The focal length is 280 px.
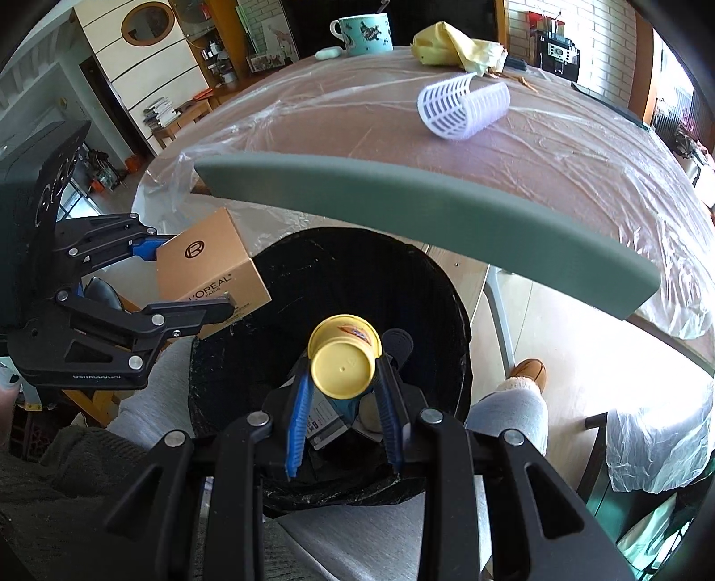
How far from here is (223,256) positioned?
144 millimetres

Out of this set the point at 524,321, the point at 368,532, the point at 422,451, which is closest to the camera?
the point at 422,451

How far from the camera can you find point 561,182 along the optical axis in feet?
0.378

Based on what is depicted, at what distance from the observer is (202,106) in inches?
68.71

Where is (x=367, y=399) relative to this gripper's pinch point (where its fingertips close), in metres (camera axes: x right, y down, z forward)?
(0.028, 0.089, 0.203)

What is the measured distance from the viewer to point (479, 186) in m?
0.097

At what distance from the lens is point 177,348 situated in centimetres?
29.1

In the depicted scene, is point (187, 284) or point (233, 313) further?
point (233, 313)

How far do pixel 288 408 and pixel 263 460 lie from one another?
22 millimetres

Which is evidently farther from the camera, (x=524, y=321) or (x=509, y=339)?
(x=524, y=321)

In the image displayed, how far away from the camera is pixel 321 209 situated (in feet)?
0.499

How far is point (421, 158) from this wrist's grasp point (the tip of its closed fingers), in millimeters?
129

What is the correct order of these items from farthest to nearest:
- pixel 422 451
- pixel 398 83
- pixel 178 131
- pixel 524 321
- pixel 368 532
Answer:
pixel 178 131 > pixel 524 321 > pixel 398 83 > pixel 368 532 > pixel 422 451

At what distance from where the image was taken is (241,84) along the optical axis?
1.634 m

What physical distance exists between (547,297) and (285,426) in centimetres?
113.8

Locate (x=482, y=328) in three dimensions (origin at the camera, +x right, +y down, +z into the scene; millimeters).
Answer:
(478, 97, 863)

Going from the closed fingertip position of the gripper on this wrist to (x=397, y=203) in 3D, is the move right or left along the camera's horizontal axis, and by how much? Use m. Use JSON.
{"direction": "right", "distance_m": 0.023}

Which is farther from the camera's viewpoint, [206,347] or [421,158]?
[206,347]

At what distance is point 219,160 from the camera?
159 mm

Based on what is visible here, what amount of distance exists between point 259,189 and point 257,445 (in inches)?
5.92

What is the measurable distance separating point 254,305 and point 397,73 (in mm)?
303

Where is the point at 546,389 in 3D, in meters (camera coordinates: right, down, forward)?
(0.697, 0.307, 0.723)

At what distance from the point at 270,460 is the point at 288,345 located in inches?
11.50

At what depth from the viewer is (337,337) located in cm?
10.8

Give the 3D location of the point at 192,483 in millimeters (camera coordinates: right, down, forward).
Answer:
(-43, 52, 57)

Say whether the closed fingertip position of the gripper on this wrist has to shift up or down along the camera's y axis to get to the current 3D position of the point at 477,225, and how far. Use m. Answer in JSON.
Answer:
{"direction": "up", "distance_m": 0.069}
